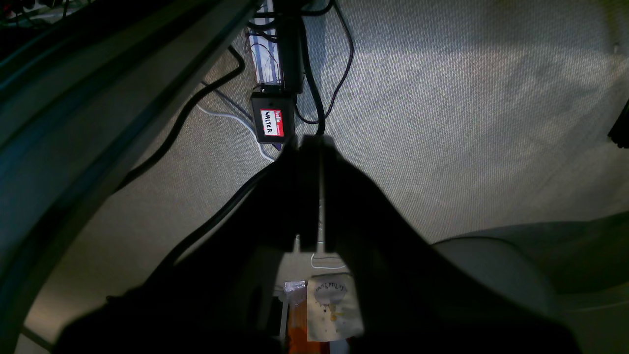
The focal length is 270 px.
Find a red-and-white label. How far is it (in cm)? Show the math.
Position in the image: (271, 123)
Endpoints: (270, 109), (273, 136)
Apparent size = √((273 − 270)² + (136 − 109)²) = 27 px
Real size ≈ 6.1 cm
Depth = focal length × real size / apparent size = 270 × 6.1 / 27 = 61.0 cm
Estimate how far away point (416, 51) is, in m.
0.558
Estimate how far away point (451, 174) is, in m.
0.775
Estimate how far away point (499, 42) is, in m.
0.542
